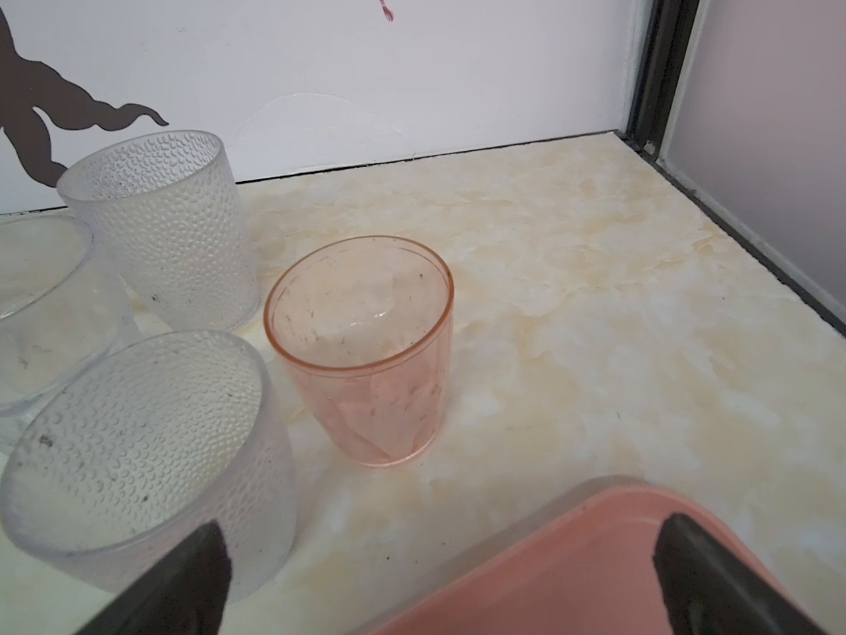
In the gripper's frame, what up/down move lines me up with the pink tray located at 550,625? 3.3 inches down.
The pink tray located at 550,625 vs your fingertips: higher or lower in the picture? Lower.
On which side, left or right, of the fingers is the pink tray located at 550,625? Right.
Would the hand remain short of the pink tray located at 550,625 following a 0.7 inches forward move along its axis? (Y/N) Y
